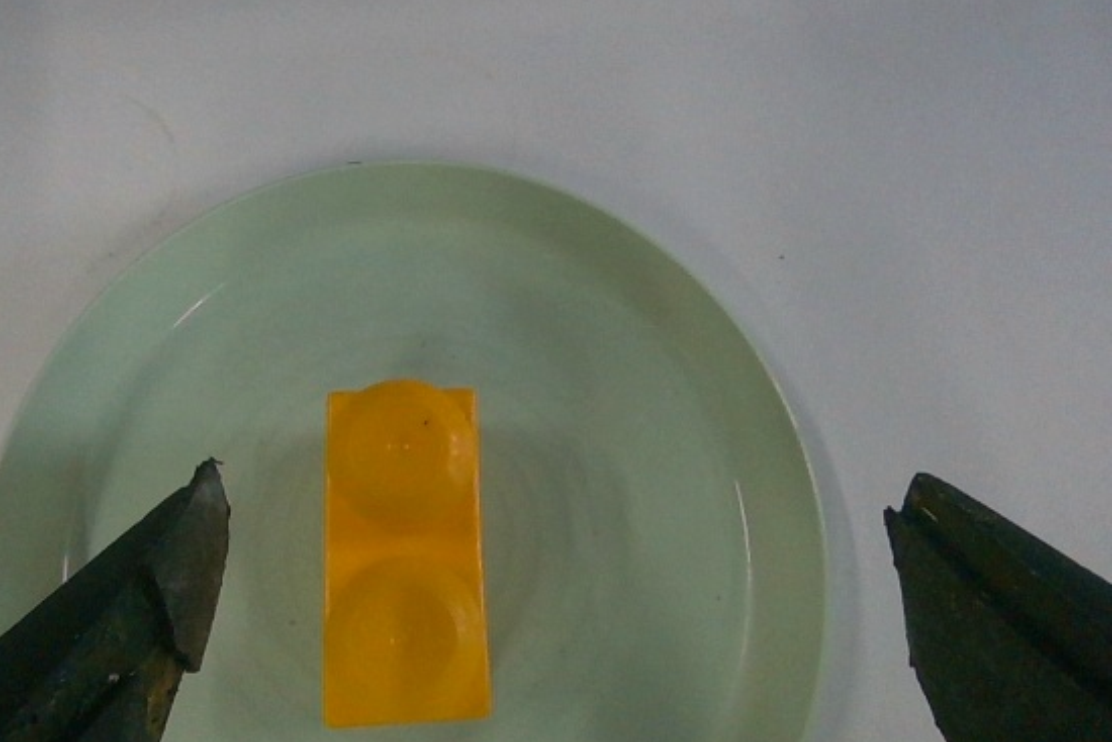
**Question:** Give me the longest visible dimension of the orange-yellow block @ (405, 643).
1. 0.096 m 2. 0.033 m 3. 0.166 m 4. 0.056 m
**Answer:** 4

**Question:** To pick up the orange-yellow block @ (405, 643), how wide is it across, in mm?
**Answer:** 27 mm

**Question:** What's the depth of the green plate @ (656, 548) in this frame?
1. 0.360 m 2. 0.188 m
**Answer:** 2

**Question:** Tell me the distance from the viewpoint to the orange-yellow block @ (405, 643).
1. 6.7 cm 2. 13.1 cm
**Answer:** 2

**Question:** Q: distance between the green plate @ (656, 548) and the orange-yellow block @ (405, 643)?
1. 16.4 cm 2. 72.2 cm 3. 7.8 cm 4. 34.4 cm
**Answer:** 3

